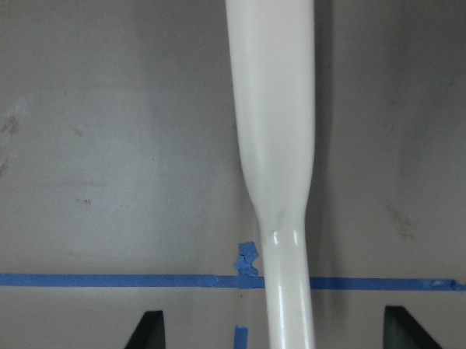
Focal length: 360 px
The forward distance from the fingertips along the tool axis to the white brush is 27mm.
For the jaws to point directly at the white brush, the camera frame direction is up.
The arm's lateral step to align the jaws with the white brush is 1mm right.
